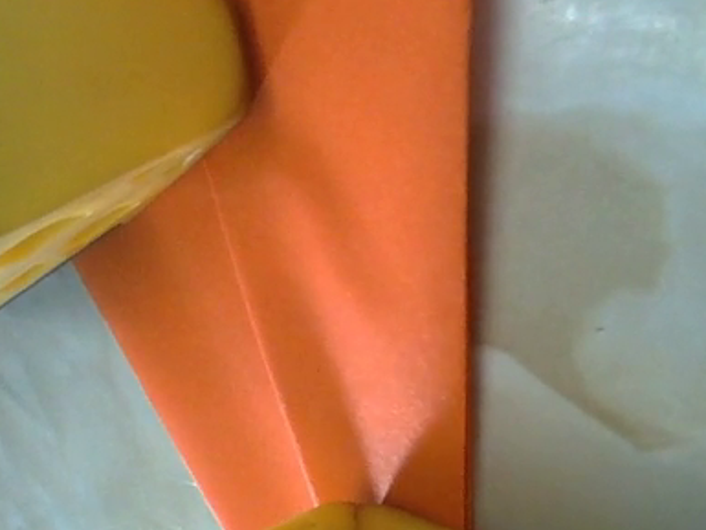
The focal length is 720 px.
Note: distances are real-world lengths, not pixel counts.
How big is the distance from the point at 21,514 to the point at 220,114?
0.151 metres

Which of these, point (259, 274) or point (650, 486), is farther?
point (259, 274)

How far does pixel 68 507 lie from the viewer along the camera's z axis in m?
0.161

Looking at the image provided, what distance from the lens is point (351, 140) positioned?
2.98 inches

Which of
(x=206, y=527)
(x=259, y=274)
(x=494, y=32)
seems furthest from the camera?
(x=206, y=527)

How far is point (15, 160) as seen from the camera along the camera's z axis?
0.064 m

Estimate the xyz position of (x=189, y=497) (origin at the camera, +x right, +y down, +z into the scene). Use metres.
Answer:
(-0.028, 0.040, 0.123)

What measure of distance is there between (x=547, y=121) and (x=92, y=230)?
59 mm

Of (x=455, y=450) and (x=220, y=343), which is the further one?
(x=220, y=343)

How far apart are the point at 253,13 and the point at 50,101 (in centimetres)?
2.5

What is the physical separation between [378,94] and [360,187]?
1.0 cm

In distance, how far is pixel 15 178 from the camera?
2.50 inches

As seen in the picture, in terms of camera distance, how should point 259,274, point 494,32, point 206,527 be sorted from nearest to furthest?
point 494,32 < point 259,274 < point 206,527

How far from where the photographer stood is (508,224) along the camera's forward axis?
68mm

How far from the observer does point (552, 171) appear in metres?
0.064

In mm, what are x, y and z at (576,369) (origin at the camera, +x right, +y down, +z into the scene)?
(21, 10, 68)

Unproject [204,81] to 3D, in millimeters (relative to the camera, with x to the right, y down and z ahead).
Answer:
(-16, -20, 77)

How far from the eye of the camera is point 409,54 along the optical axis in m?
0.069

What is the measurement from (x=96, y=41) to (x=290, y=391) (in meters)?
0.048

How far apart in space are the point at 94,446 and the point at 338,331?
3.27 inches

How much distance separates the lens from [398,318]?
7.8 centimetres

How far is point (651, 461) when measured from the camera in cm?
6.5

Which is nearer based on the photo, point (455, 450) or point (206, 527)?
point (455, 450)
